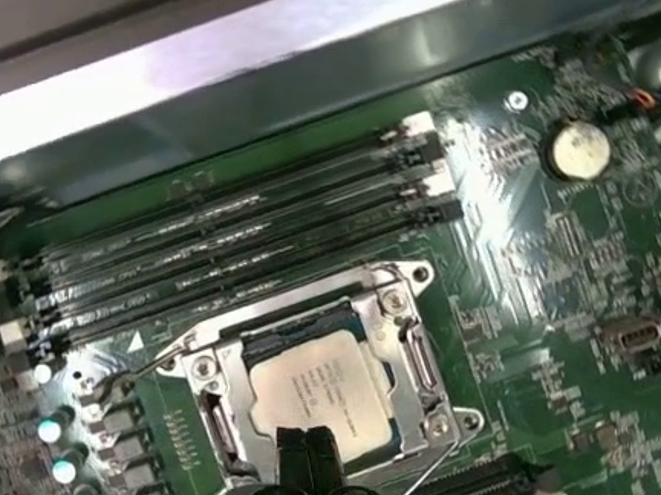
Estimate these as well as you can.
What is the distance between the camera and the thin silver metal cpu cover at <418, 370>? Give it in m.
That's 0.214 meters.
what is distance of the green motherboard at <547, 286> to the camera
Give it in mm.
224 millimeters, roughly.
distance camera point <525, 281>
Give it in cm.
Roughly 22.3 centimeters.
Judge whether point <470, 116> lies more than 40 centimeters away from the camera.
no
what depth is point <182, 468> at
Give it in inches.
Roughly 8.4 inches from the viewpoint.
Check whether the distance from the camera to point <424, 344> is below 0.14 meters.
no
